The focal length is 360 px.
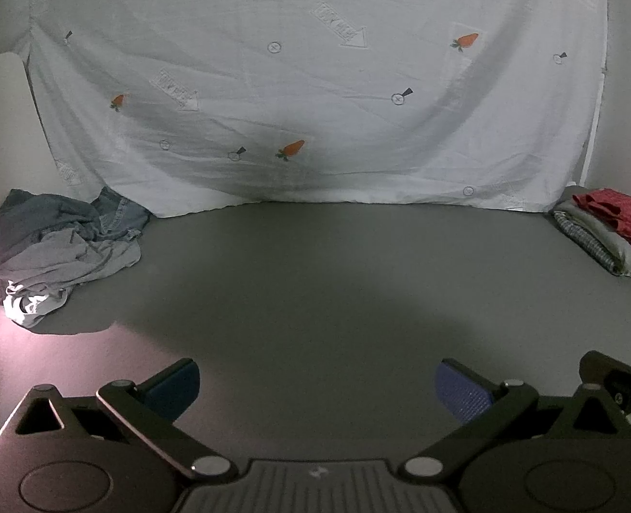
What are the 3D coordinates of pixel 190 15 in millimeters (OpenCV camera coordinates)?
(-269, -521, 616)

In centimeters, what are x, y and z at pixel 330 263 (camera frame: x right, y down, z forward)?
(2.6, 1.2, 63.8)

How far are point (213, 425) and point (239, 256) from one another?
35.7 cm

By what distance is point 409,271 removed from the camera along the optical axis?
609 mm

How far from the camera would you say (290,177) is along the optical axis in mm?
806

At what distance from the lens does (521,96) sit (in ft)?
2.32

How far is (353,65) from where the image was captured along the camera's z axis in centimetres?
68.5

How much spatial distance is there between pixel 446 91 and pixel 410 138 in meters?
0.14

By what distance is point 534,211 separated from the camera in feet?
2.75

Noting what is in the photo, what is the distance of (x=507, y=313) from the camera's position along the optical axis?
19.87 inches

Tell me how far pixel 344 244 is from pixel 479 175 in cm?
40.1

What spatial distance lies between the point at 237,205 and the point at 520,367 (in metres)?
0.71

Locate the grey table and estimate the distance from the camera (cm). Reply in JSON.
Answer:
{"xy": [318, 282], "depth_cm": 58.8}

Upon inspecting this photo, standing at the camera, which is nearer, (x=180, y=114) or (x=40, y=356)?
(x=40, y=356)

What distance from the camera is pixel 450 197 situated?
0.83m

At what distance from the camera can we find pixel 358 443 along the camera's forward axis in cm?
33.2

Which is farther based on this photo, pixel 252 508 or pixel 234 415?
pixel 234 415

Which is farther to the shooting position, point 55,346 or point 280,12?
point 280,12
